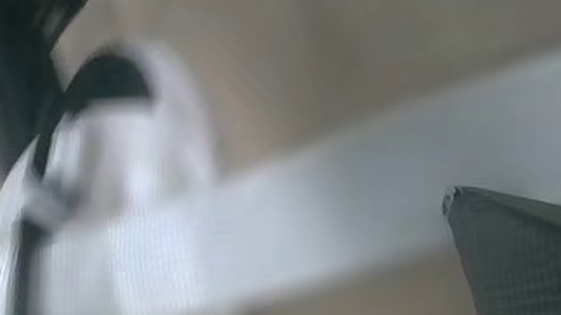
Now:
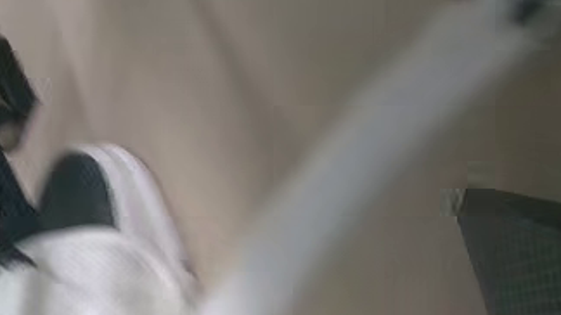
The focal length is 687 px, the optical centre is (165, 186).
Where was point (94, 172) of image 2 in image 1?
[140, 71]
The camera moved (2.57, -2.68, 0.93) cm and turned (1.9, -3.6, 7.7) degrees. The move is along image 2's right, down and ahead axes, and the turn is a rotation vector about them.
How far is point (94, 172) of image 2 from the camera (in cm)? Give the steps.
In image 1: (140, 71)
Lens distortion: small
Without the rotation = (140, 71) rotated by (-1.9, 3.6, -7.7) degrees = (169, 96)
Shift in y = 96 - 172 = -76 px
Pixels from centre = 96 - 186 = -90 px
Depth = (focal length * move down - pixels from centre * move ahead) / shift = (687 * (-2.68) - (-90) * 0.93) / (-76) = (-1841.16 - (-83.7)) / (-76) = -1757.46 / (-76) = 23.1 cm
